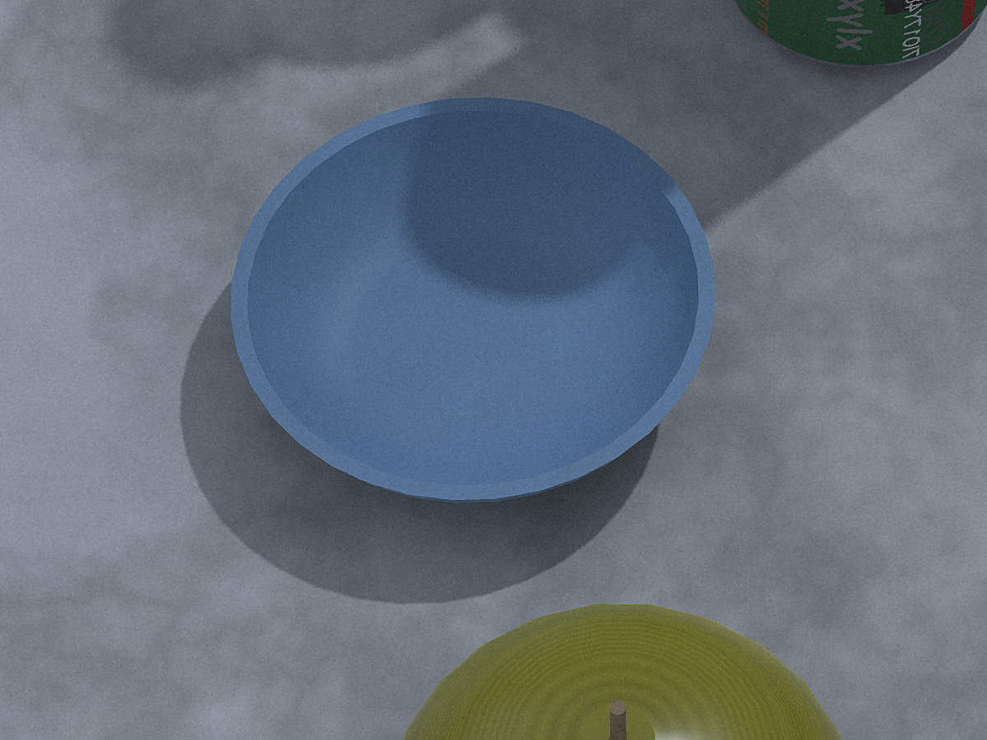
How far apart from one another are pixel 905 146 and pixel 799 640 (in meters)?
0.11

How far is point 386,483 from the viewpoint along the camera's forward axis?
795 millimetres

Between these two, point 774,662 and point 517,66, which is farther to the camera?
point 517,66

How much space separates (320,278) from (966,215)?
0.395 feet

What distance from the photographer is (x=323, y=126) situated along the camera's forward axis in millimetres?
863

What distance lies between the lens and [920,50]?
0.86 m

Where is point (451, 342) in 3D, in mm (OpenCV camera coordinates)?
(-8, -5, 830)

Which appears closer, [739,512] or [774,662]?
[774,662]

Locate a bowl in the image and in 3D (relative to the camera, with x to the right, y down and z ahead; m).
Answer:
(473, 299), at (-0.004, -0.013, 0.835)

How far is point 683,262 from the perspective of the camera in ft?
2.70

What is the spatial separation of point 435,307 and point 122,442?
0.06m

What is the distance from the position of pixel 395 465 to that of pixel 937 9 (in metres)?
0.14

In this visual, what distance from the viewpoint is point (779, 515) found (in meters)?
0.81

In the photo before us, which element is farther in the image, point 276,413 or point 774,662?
point 276,413

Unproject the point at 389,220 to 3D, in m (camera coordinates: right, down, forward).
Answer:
(-0.019, -0.027, 0.842)

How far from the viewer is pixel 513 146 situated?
841 millimetres

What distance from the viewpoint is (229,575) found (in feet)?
2.66

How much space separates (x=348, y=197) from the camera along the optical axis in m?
0.84
